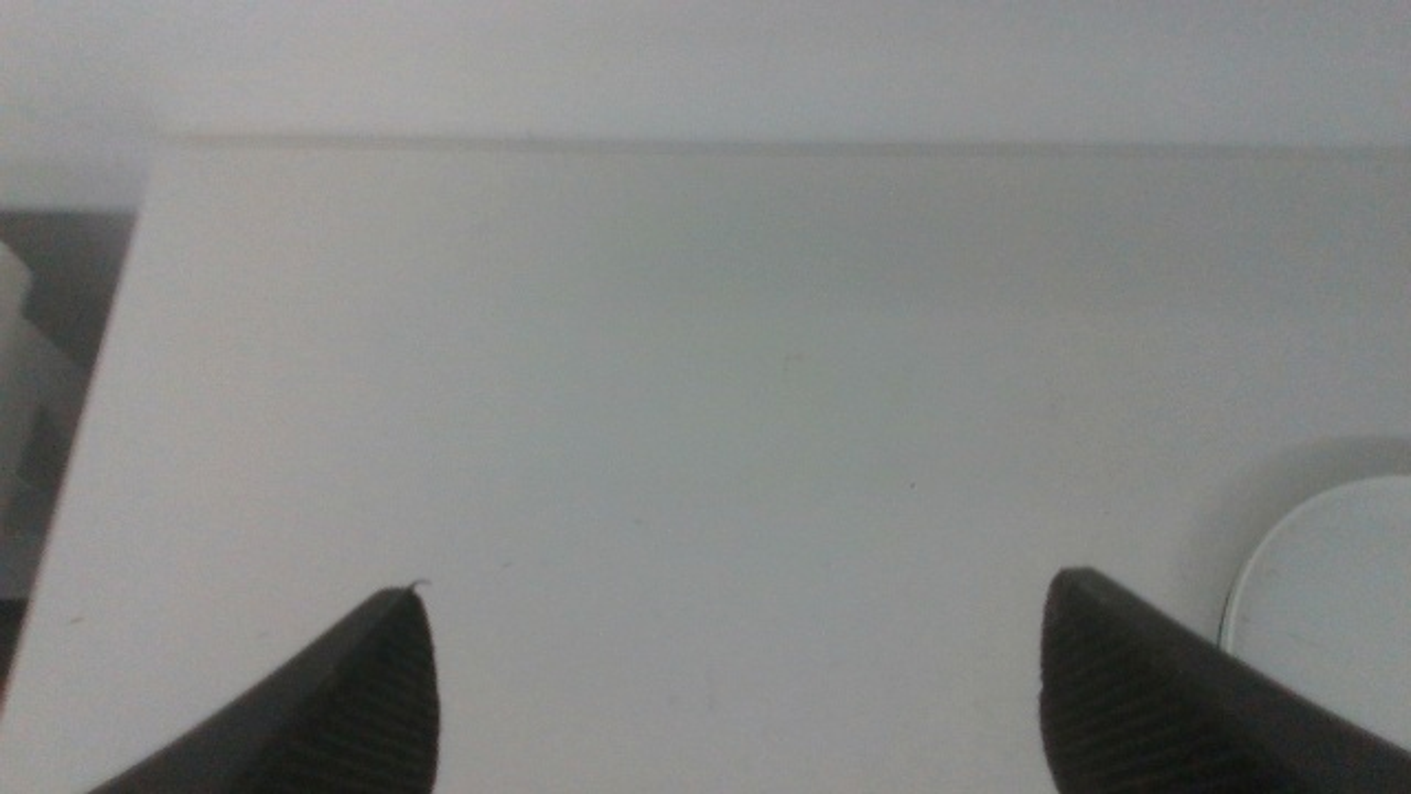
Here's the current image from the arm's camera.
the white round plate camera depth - 0.392 metres
